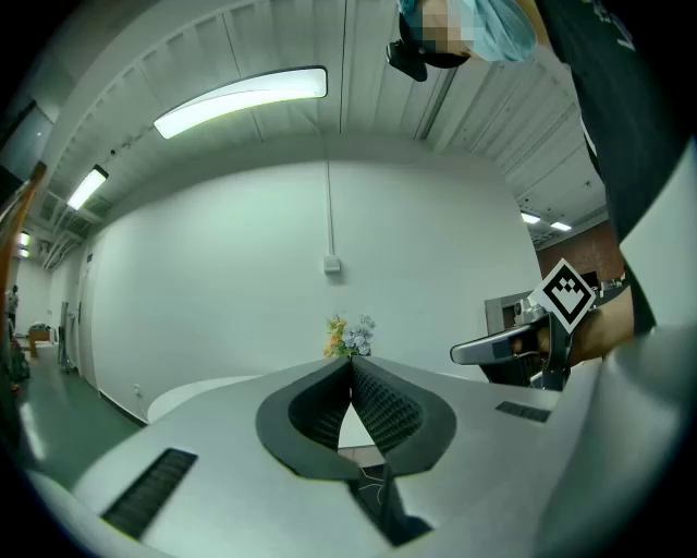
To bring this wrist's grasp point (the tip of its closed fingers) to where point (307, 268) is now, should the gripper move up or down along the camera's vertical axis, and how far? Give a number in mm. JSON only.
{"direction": "up", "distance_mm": 108}

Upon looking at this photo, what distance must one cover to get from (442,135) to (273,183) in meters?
1.505

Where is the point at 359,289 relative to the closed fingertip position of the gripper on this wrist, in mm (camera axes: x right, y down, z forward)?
(48, 12, 825)

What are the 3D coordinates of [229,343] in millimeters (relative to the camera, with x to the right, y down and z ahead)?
(-736, 402, 830)

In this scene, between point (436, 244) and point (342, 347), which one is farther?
point (436, 244)

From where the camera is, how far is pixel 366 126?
119.1cm

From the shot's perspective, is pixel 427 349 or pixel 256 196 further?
pixel 256 196

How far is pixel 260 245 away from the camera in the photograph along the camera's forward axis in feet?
3.157

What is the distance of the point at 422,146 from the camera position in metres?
1.239

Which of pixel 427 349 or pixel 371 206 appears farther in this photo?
pixel 371 206

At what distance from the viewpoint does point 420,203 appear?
3.561 feet

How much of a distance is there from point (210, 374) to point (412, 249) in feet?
5.063

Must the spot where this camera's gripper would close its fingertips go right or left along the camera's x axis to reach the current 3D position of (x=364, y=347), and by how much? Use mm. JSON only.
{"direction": "right", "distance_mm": 50}

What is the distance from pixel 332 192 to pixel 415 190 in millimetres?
619

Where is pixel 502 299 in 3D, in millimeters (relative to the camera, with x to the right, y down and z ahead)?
(965, 135, 817)

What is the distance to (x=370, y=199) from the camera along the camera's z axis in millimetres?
1065

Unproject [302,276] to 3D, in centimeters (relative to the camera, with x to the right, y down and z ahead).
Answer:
(-27.9, -1.0, 93.4)

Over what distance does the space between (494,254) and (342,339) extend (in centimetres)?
130.9

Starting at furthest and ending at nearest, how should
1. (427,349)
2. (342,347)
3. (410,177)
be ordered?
1. (410,177)
2. (427,349)
3. (342,347)

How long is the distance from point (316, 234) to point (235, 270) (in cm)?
56.7

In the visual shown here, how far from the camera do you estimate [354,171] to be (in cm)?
111.6

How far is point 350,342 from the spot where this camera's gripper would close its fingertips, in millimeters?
602

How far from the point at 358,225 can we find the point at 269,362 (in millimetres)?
988

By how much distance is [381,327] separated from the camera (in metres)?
0.897

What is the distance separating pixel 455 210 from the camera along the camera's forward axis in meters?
1.095

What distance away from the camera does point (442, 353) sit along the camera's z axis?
2.892 ft

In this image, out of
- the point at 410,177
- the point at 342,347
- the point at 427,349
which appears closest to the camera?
the point at 342,347
